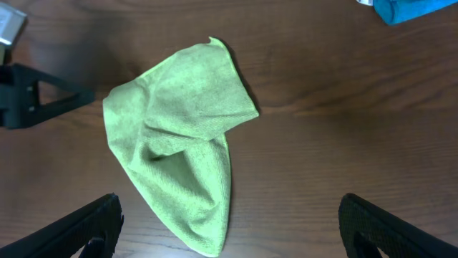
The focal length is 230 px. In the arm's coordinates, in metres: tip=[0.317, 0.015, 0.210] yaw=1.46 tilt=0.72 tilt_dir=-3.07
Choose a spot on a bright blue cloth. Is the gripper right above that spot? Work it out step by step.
Bright blue cloth: pixel (396, 11)
Where the gripper would land: (253, 200)
Gap right in the picture ≈ 0.205 m
Gap up in the picture ≈ 0.254 m
Picture right, in the arm's axes = (cos(yaw), sin(yaw)) = (cos(1.46), sin(1.46)) = (0.111, 0.994)
Picture up, in the arm's axes = (-sin(yaw), cos(yaw)) = (-0.994, 0.111)
Move = gap right * picture right + gap up * picture up = 0.205 * (0.111, 0.994) + 0.254 * (-0.994, 0.111) = (-0.230, 0.232) m
New position = tip + move = (0.317, 0.015) + (-0.230, 0.232) = (0.087, 0.247) m
Distance to move = sqrt((-0.230)^2 + 0.232^2) = 0.327 m
Lined up (within 0.02 m)? 0.327 >= 0.02, so no
